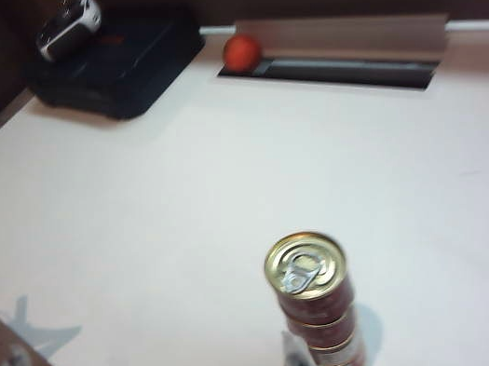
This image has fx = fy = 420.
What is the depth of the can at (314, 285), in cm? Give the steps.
Real size ≈ 6.5 cm
Opposite edges: (290, 234), (332, 322)
Size in pixels = √((332 − 290)² + (322 − 234)²) = 98 px
Depth = focal length × real size / size in pixels = 420 × 6.5 / 98 = 27.9 cm
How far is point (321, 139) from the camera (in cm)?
60.5
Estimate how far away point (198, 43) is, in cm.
90.2
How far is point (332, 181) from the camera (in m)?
0.550
